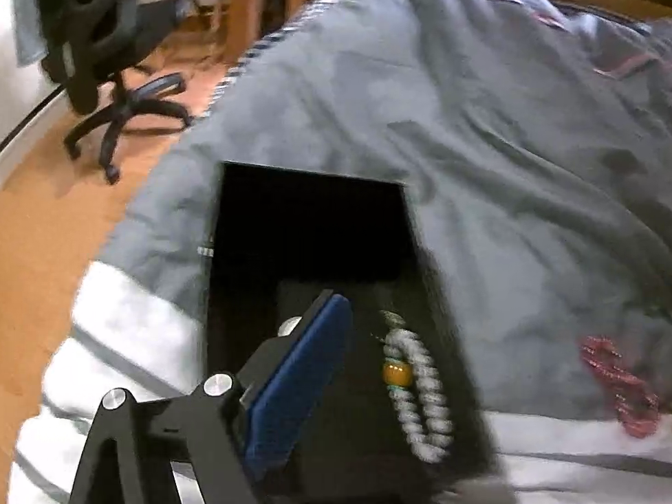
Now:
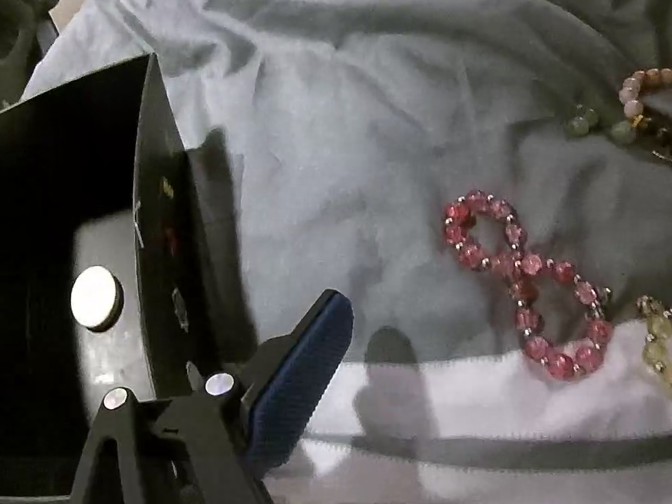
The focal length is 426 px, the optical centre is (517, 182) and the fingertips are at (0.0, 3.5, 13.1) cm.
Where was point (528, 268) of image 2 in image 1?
[624, 380]
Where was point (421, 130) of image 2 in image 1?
[573, 294]
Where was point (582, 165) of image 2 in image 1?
[654, 331]
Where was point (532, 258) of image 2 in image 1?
[626, 375]
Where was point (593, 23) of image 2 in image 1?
[670, 246]
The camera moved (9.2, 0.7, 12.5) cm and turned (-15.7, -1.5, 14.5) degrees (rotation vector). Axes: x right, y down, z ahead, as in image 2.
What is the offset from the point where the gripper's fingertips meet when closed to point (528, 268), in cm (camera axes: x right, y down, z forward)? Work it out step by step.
Match in image 1: (624, 380)
Lens distortion: too large to triangulate
Depth by eye ≈ 13.5 cm
Right of the camera = (x - centre x) * depth / focal length = (528 - 517) * 13.5 / 426 = 0.3 cm
Down from the camera = (y - centre y) * depth / focal length = (268 - 182) * 13.5 / 426 = 2.7 cm
From the fingertips = (right, down, depth) - fingertips = (0.3, 2.7, 13.5) - (0.0, 3.5, 13.1) = (0.3, -0.8, 0.4) cm
Between the fingers? maybe
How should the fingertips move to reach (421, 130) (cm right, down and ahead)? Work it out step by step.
Match in image 1: (573, 294)
Lens distortion: small
With the camera's turn undone = (573, 294) rotated by (15.7, 1.5, -14.5) degrees = (594, 158)
Shift in x = 594 - 421 = 173 px
Pixels from centre = 594 - 517 = 77 px
Depth = (focal length * move right - pixels from centre * move ahead) / shift = (426 * 9.2 - 77 * 12.5) / 173 = (3919.2 - 962.5) / 173 = 2956.7 / 173 = 17.1 cm
Right of the camera = (x - centre x) * depth / focal length = (421 - 517) * 17.1 / 426 = -3.9 cm
Down from the camera = (y - centre y) * depth / focal length = (130 - 182) * 17.1 / 426 = -2.1 cm
From the fingertips = (right, down, depth) - fingertips = (-3.9, -2.1, 17.1) - (0.0, 3.5, 13.1) = (-3.9, -5.6, 4.0) cm
Between the fingers? no
